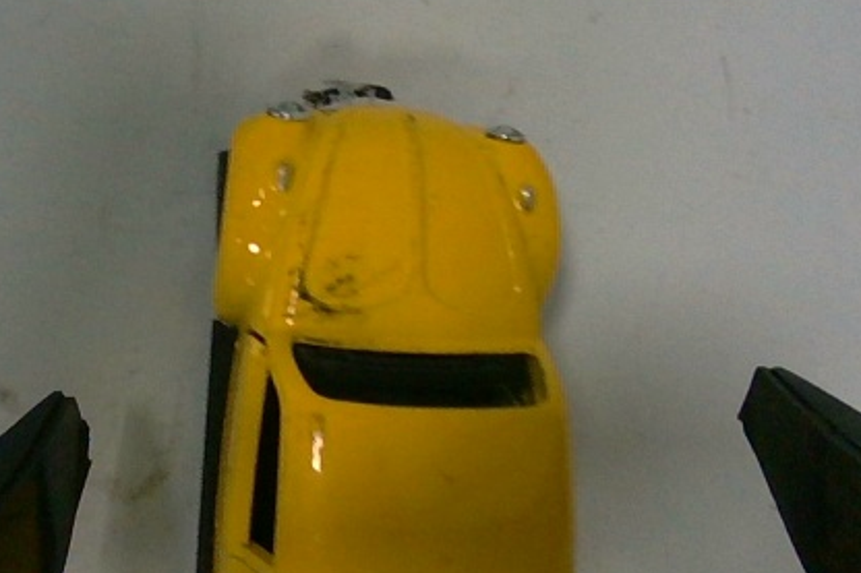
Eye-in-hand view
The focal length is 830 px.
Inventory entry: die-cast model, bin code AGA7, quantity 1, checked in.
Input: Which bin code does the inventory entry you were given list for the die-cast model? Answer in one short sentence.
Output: The bin code listed is AGA7.
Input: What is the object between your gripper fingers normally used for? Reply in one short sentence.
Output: It is a toy normally used for play or display.
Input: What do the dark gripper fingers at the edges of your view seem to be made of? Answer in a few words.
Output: Black plastic or rubber, it seems.
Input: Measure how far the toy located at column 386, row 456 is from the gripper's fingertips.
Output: Approx. 0.9 centimetres
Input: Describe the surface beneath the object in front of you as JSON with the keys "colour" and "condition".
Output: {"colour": "light grey", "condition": "flat with some smudges"}
